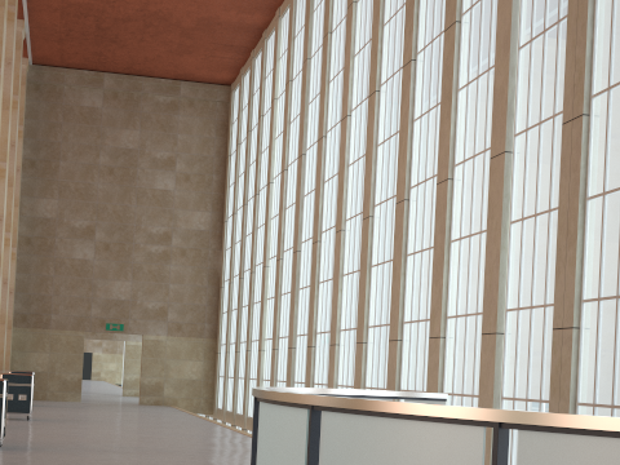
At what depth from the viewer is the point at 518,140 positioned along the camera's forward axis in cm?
2201

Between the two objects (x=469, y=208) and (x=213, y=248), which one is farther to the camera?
(x=213, y=248)

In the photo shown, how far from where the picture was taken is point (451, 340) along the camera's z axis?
24730mm

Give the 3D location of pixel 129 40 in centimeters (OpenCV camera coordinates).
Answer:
(-849, -896, 5533)

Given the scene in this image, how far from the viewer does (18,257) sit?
195 ft

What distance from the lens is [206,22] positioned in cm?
5190

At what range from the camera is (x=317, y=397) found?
9200 millimetres

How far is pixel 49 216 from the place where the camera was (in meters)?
59.9

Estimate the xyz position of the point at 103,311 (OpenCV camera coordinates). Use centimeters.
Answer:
(-1079, 418, 5996)

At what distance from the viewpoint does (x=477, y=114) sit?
80.0 ft

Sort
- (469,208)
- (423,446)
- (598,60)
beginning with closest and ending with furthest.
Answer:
(423,446) < (598,60) < (469,208)

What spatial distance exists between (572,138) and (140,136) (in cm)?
4435

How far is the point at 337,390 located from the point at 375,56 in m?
17.9

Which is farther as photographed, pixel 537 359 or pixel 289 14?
pixel 289 14

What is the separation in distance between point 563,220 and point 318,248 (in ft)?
63.4

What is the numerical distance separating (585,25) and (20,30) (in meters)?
38.5

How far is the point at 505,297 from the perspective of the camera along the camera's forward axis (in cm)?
2191

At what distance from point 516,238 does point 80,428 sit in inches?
707

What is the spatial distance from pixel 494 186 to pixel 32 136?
137ft

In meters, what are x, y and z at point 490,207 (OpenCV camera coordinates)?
(3.57, -0.49, 22.76)

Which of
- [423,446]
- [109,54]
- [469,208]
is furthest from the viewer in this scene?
[109,54]

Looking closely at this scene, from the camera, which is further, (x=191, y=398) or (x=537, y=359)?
(x=191, y=398)

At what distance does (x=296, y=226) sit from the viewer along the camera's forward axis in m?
42.0
